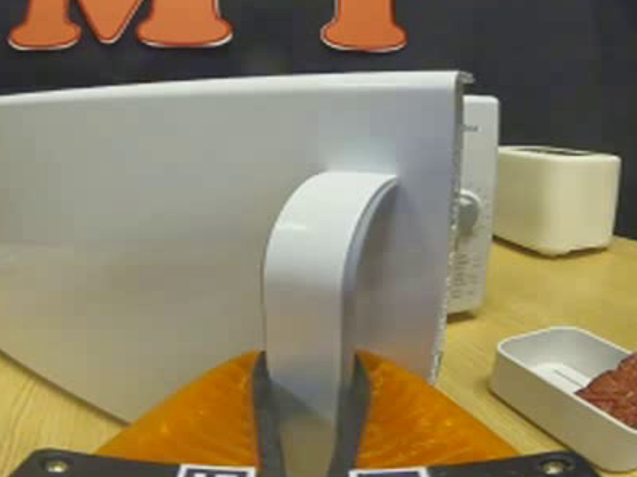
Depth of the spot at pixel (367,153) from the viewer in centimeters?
13.1
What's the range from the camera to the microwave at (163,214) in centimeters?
16.4
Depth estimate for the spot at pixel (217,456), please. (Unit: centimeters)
9.2
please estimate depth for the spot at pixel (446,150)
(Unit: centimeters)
12.3
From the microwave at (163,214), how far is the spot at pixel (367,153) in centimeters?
7.4
